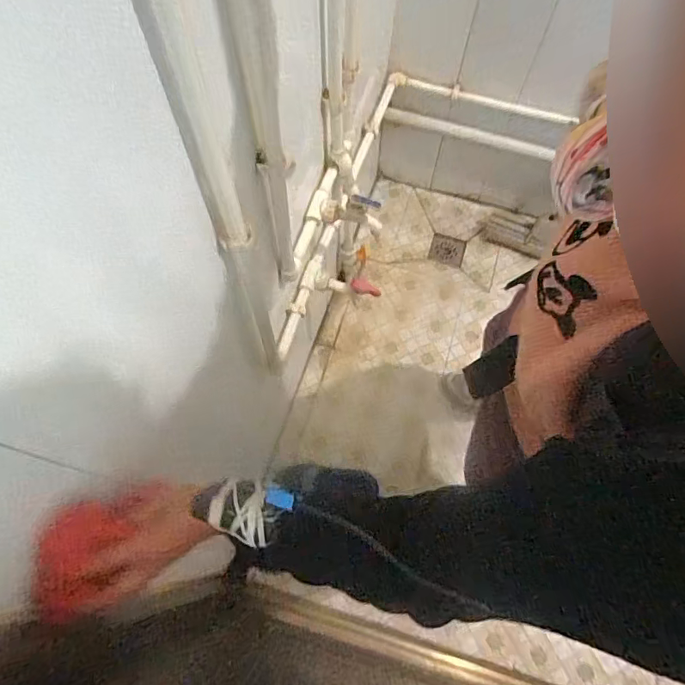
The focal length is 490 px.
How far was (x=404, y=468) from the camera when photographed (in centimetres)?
124.9

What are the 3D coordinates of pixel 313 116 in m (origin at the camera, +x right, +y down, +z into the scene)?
(-0.047, -0.364, 0.818)

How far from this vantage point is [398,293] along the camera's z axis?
1.498m

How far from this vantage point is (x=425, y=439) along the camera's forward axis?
4.209 ft

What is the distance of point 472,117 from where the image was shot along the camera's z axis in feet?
4.480

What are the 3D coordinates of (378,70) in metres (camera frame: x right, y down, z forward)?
(0.092, -0.685, 1.280)

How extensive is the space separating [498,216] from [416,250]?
28.1cm

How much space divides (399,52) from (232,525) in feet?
4.253

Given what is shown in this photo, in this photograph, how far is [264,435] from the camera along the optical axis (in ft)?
4.073

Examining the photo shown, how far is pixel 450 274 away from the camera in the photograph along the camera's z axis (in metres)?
1.543

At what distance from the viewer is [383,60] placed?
127.4cm

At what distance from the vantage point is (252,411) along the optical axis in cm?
127.0

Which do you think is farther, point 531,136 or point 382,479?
point 531,136

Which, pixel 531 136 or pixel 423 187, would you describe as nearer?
pixel 531 136

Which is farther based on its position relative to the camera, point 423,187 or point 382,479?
point 423,187

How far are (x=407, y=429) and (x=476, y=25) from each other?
950mm

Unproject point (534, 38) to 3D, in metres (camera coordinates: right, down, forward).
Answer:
(0.442, -0.698, 1.161)

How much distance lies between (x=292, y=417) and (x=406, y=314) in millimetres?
467

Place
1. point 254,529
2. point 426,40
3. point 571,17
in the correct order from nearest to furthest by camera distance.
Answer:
point 254,529
point 571,17
point 426,40

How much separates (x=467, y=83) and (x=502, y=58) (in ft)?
0.327

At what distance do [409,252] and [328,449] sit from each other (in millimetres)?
694

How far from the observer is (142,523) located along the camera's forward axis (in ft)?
1.432

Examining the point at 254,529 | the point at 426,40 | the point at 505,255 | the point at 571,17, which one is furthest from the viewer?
the point at 505,255
